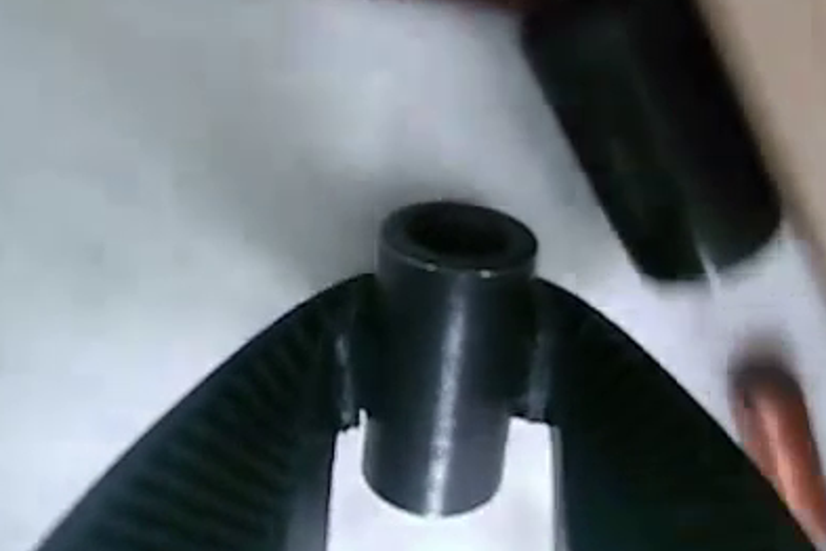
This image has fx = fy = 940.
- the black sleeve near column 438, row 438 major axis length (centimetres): 4.1
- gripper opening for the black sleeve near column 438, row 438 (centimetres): 2.6
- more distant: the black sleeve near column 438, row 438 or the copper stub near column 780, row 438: copper stub
